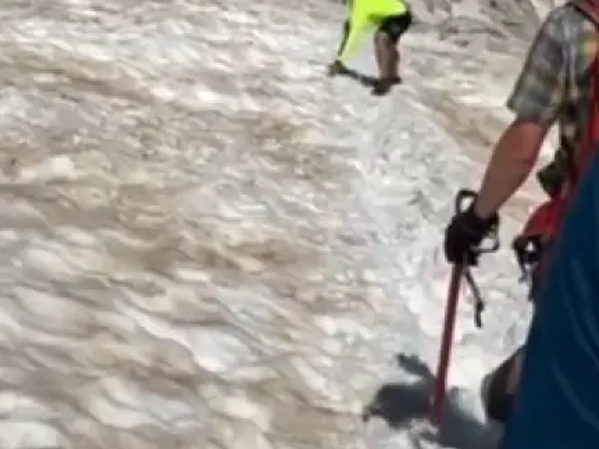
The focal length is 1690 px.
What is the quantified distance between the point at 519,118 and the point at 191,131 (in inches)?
255

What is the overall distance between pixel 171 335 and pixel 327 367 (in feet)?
2.57

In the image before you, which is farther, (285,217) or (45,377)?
(285,217)

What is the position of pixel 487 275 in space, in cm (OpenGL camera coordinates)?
(110, -30, -1005)

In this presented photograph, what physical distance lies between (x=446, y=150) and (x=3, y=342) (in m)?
6.32

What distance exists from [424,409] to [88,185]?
3065 mm

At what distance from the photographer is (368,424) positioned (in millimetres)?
7458

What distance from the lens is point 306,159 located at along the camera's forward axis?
11969 mm

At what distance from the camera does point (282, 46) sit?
51.2 feet

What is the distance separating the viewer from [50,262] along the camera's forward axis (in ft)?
27.4

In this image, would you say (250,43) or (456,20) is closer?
(250,43)

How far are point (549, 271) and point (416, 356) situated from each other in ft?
21.7

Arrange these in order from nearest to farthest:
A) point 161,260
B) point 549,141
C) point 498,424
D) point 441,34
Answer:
point 498,424
point 161,260
point 549,141
point 441,34

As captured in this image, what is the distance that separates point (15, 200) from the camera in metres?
9.24

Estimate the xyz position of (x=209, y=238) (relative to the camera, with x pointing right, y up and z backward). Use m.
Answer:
(-0.51, -0.08, -9.59)

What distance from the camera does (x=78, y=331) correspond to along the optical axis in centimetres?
752

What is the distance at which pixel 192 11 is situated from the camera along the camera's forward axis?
629 inches

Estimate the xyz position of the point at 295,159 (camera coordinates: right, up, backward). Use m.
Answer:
(-0.03, 0.46, -11.87)

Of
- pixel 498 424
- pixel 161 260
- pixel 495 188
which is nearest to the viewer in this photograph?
pixel 495 188

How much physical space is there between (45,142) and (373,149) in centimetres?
301

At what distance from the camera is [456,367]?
8.32 meters

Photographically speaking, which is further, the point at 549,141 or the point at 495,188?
the point at 549,141

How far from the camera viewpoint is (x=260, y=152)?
1179 cm
